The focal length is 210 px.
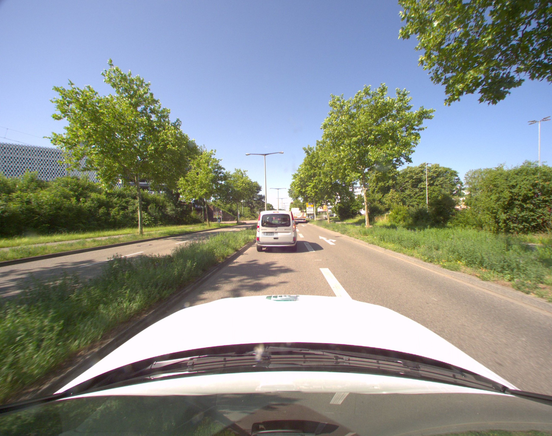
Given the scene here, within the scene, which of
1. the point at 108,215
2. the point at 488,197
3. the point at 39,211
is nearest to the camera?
the point at 488,197

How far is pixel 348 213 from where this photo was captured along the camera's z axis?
151 ft

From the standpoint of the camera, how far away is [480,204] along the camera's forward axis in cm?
1210

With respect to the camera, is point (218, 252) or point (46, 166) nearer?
point (218, 252)

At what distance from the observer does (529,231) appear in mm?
11287

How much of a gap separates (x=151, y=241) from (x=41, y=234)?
1272cm

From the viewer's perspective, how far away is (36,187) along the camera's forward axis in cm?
2067

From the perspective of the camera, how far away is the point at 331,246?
10.2m

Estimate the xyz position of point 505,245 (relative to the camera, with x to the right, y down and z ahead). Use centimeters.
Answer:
(729, 90, 666)

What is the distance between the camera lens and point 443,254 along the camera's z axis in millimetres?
6038

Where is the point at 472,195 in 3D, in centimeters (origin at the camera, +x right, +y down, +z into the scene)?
(1198, -133, 1286)

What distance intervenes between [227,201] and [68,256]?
40.6 m

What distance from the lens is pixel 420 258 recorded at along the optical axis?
6.48 metres

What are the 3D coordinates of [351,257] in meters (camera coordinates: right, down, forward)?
(2.57, 1.44, 7.41)

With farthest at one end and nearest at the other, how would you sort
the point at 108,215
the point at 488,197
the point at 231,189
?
the point at 231,189 > the point at 108,215 > the point at 488,197

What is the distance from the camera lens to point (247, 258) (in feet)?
24.7

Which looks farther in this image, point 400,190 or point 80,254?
point 400,190

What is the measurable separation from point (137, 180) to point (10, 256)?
1002 cm

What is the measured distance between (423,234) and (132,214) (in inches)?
1450

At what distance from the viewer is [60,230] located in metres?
19.8

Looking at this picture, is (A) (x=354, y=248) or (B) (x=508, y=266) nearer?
(B) (x=508, y=266)

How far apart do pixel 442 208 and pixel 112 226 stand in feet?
121

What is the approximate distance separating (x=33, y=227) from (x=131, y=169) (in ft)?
36.5
